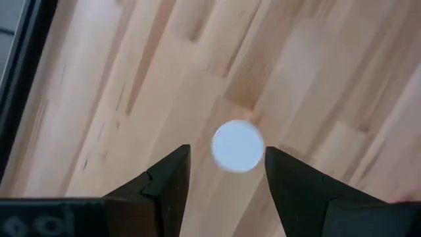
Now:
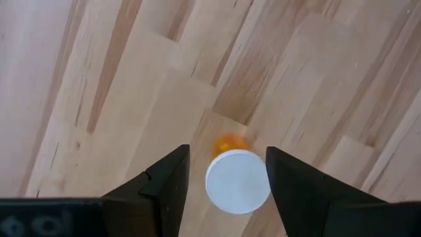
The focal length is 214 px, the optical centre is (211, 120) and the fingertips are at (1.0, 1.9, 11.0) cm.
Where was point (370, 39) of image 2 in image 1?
[358, 39]
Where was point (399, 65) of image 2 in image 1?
[387, 61]
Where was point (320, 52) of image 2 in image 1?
[313, 50]
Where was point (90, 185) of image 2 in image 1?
[124, 158]
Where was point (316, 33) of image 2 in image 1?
[309, 35]
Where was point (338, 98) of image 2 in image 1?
[331, 89]
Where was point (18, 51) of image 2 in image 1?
[81, 53]
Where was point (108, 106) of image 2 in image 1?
[142, 94]
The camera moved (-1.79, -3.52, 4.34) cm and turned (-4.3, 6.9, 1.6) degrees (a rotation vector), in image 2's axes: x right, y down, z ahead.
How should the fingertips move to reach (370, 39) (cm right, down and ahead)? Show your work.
In image 1: (358, 39)
Lens distortion: small
Without the rotation = (358, 39) rotated by (4.3, -6.9, -1.6) degrees = (324, 23)
Disparity in x = 324 − 370 = -46 px
Pixels from centre = 324 − 211 = 113 px
Depth = (focal length × move right − pixels from centre × move ahead) / disparity = (214 × (-1.79) − 113 × 4.34) / (-46) = (-383.06 − 490.42) / (-46) = -873.48 / (-46) = 19.0 cm
Right of the camera ≈ 14.3 cm
Down from the camera ≈ -7.2 cm
Offset = (right, down, depth) − fingertips = (14.3, -7.2, 19.0) − (1.0, 1.9, 11.0) = (13.3, -9.1, 8.0) cm
Between the fingers? no
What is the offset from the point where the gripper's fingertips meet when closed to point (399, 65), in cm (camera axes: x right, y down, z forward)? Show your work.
In image 1: (387, 61)
Lens distortion: small
Without the rotation = (387, 61) rotated by (4.3, -6.9, -1.6) degrees = (349, 45)
Disparity in x = 349 − 399 = -50 px
Pixels from centre = 349 − 211 = 138 px
Depth = (focal length × move right − pixels from centre × move ahead) / disparity = (214 × (-1.79) − 138 × 4.34) / (-50) = (-383.06 − 598.92) / (-50) = -981.98 / (-50) = 19.6 cm
Right of the camera ≈ 17.5 cm
Down from the camera ≈ -5.1 cm
Offset = (right, down, depth) − fingertips = (17.5, -5.1, 19.6) − (1.0, 1.9, 11.0) = (16.5, -7.0, 8.6) cm
Between the fingers? no
